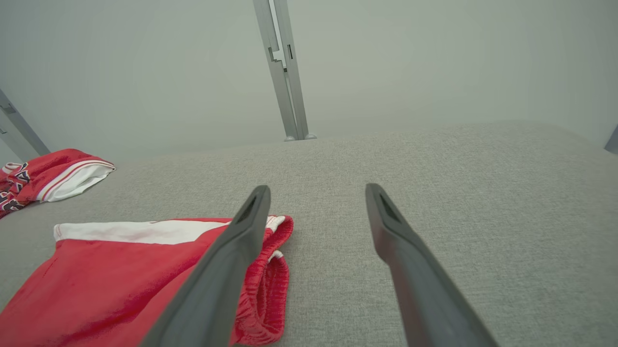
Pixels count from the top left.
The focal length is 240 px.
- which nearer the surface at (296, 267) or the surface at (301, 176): the surface at (296, 267)
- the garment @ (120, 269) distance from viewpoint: 22.6 centimetres
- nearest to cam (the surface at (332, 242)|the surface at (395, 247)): the surface at (395, 247)
